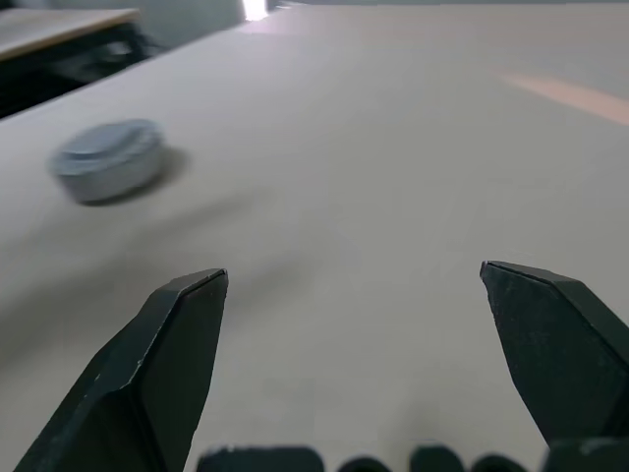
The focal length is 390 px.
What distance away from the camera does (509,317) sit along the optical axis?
90mm

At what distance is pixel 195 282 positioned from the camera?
0.084 m

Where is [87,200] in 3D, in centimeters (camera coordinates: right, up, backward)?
(-19.2, 3.2, -33.3)

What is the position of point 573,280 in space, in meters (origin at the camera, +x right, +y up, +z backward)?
(0.053, -0.009, -0.078)

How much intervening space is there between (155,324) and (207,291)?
2.0 cm

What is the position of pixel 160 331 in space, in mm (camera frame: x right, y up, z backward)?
(-25, -16, -66)

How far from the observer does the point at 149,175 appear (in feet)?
1.093

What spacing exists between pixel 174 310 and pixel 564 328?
73 millimetres

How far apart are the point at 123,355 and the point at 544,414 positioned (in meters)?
0.080

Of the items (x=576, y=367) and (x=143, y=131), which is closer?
(x=576, y=367)

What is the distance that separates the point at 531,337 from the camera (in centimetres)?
8.2

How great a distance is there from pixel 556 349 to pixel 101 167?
0.320 meters

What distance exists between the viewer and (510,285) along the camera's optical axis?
9.0 cm

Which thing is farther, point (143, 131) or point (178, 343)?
point (143, 131)

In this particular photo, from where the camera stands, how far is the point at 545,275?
0.082m

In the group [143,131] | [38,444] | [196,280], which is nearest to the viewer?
[38,444]

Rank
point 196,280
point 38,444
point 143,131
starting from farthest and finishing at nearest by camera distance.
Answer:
point 143,131 → point 196,280 → point 38,444

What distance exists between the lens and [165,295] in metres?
0.075

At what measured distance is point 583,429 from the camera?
0.217 ft

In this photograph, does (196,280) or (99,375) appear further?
(196,280)

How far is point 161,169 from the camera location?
0.356m

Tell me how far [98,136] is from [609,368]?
370 millimetres
